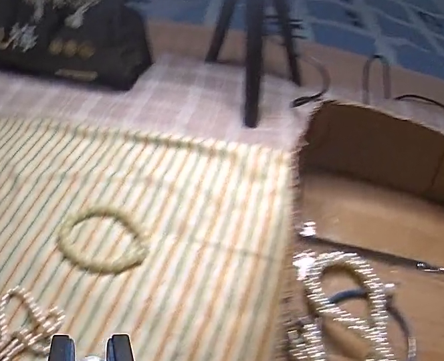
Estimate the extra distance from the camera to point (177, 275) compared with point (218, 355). approx. 3.7 centimetres
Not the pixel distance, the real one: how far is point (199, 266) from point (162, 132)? approx. 14.0 centimetres
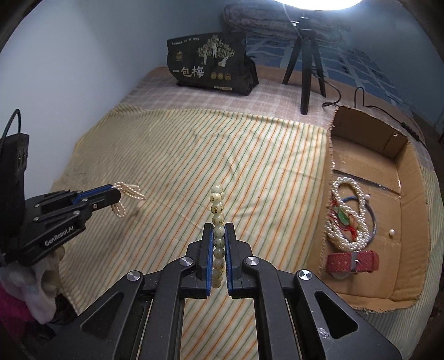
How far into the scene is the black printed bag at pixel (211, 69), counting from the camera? approx. 31.9 centimetres
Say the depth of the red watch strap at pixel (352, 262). approx. 9.9 centimetres
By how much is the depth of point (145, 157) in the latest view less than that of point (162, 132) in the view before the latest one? 7.0 centimetres
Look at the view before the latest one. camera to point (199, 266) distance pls approx. 25.7 centimetres
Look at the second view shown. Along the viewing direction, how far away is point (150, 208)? approx. 23.1 centimetres
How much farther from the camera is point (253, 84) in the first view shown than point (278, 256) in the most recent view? 21.4 centimetres
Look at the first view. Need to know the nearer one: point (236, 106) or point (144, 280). point (144, 280)
